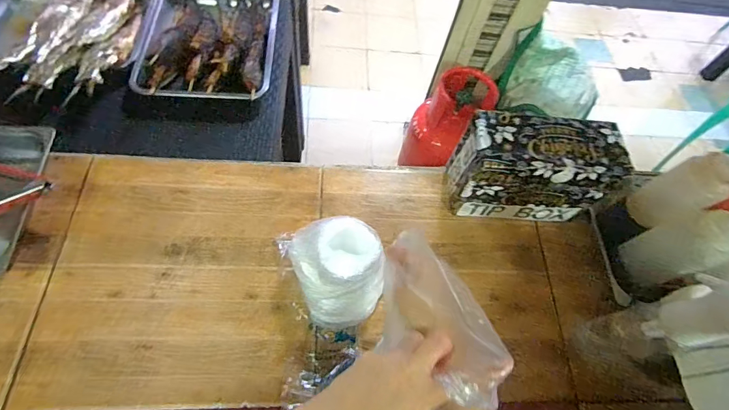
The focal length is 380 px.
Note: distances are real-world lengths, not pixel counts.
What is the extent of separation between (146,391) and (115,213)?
11.46 inches

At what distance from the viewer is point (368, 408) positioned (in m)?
0.300

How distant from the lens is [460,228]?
0.716 metres

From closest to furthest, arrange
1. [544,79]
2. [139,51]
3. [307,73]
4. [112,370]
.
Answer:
[112,370] < [139,51] < [544,79] < [307,73]

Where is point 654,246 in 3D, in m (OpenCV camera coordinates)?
(0.464, 0.066, 0.612)

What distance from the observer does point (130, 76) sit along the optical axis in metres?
0.841

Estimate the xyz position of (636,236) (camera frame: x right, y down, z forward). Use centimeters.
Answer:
(45.6, 5.2, 64.0)

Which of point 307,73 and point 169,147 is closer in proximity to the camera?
point 169,147

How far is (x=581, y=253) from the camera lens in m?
0.685

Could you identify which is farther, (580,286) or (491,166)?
(580,286)

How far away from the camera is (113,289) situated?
22.99 inches

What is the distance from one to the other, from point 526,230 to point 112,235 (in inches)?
28.33

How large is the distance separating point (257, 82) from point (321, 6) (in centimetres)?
183.6

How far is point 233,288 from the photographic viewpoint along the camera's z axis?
0.603 m

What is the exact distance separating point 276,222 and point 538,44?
1.171 meters

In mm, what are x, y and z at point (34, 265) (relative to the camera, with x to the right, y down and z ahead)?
(-500, 91, 579)

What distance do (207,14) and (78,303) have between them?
2.605 feet

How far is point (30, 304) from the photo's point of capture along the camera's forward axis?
1.828ft

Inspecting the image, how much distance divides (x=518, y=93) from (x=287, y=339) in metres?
1.175

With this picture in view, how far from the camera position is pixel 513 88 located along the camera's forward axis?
1416 millimetres

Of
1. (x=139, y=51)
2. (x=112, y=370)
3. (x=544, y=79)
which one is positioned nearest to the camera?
(x=112, y=370)

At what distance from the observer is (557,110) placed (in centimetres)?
125.3
